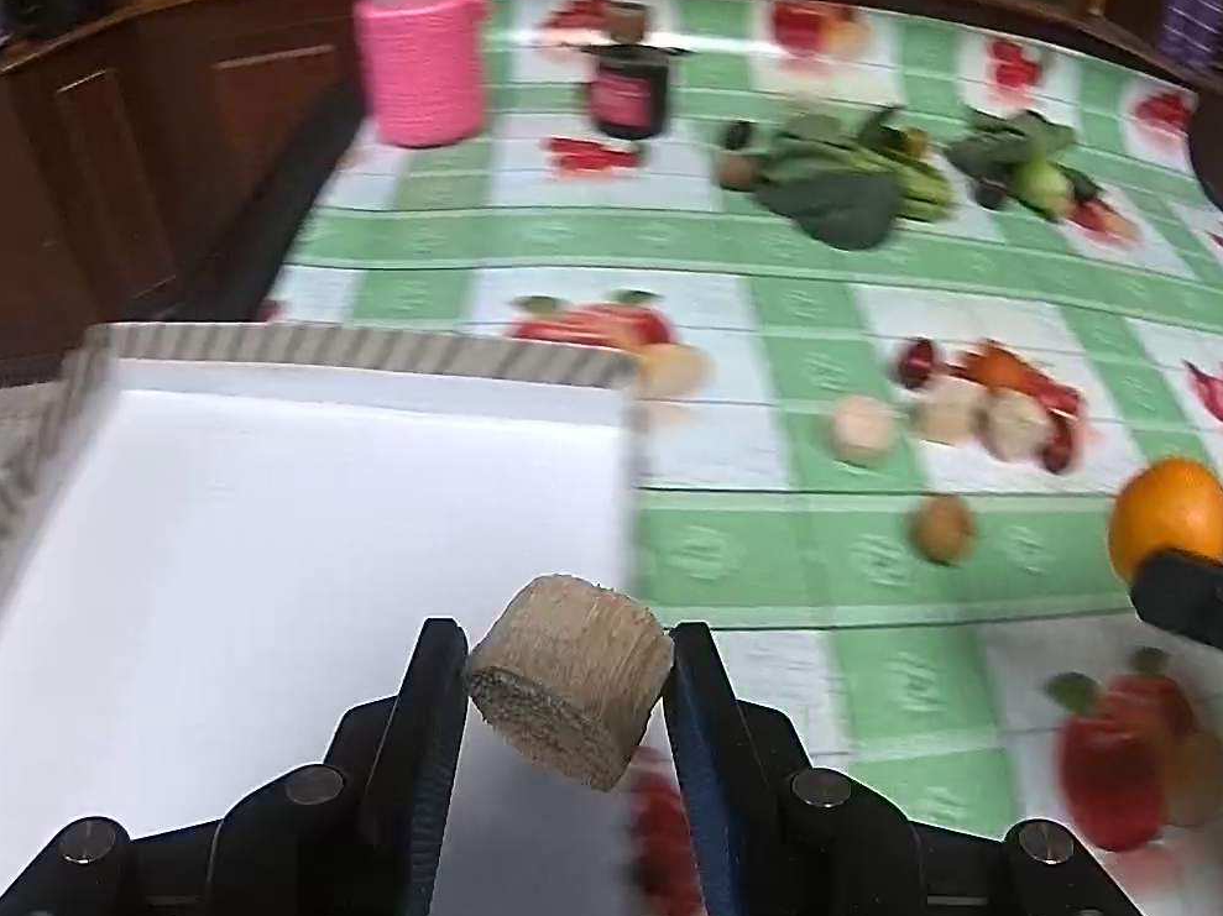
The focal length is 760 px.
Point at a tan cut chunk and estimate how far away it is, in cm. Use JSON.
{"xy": [568, 675], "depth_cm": 10.1}
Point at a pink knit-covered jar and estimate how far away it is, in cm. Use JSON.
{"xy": [423, 6], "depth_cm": 40.2}
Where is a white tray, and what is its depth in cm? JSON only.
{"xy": [224, 553], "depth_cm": 25.0}
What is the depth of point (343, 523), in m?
0.263
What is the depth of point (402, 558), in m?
0.255
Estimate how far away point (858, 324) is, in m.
0.355
